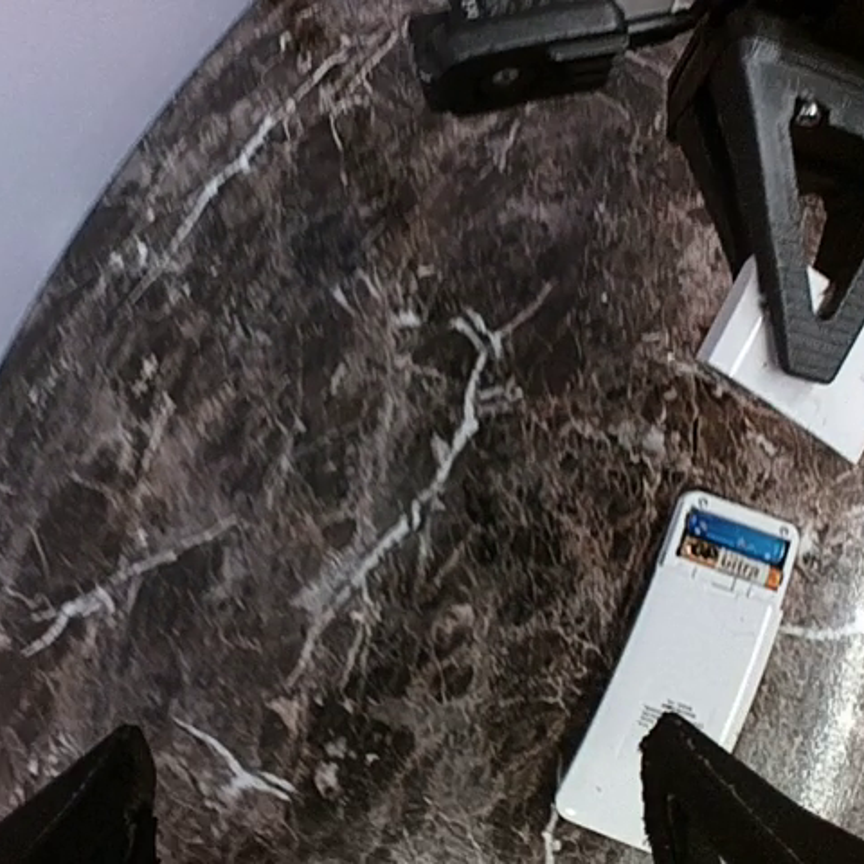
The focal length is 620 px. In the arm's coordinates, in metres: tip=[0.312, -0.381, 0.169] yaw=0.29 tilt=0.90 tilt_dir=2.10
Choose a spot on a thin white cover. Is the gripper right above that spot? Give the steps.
Thin white cover: at (855, 386)
Going straight down, the gripper lands at: (507, 728)
Gap right in the picture ≈ 0.113 m
Gap up in the picture ≈ 0.073 m
Picture right, in the arm's axes = (cos(yaw), sin(yaw)) = (cos(0.29), sin(0.29)) = (0.958, 0.286)
Picture up, in the arm's axes = (-sin(yaw), cos(yaw)) = (-0.286, 0.958)
Move = gap right × picture right + gap up × picture up = 0.113 × (0.958, 0.286) + 0.073 × (-0.286, 0.958) = (0.087, 0.102) m
Goal = tip + move = (0.312, -0.381) + (0.087, 0.102) = (0.399, -0.279) m
Length of the move = √(0.087² + 0.102²) = 0.134 m
Lined up (within 0.02 m)? 0.134 ≥ 0.02, so no
